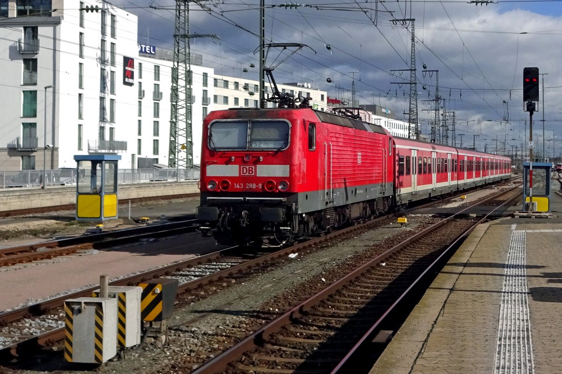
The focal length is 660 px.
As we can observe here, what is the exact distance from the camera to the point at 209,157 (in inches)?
598

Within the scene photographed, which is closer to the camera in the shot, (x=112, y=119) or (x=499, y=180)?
(x=112, y=119)

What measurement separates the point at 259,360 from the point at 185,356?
2.73 ft

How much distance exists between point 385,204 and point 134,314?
725 inches

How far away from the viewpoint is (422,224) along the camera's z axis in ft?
78.7

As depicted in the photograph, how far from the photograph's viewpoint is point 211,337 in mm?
8094

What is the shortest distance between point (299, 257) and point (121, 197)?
21.4 meters

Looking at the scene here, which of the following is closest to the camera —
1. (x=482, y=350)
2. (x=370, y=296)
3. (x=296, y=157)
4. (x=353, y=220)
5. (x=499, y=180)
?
(x=482, y=350)

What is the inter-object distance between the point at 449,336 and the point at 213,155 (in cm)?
886

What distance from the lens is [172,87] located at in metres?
51.5

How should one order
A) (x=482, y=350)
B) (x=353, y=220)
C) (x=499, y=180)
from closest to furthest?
(x=482, y=350) < (x=353, y=220) < (x=499, y=180)

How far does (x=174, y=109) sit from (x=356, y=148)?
32875 millimetres

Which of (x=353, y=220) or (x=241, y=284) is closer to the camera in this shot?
(x=241, y=284)

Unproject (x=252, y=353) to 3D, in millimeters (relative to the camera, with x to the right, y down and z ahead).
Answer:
(-322, 1898, 7453)

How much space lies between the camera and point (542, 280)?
1115 centimetres

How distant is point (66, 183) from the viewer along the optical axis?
37.0 m

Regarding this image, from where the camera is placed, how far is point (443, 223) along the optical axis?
78.6ft

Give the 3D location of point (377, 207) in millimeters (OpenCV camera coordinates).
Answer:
(3465, 750, 23609)

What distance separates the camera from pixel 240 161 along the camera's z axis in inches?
586

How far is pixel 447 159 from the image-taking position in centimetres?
3975

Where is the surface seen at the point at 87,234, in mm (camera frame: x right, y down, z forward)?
(-5791, 1439, 19656)

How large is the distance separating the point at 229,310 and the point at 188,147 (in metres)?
43.1
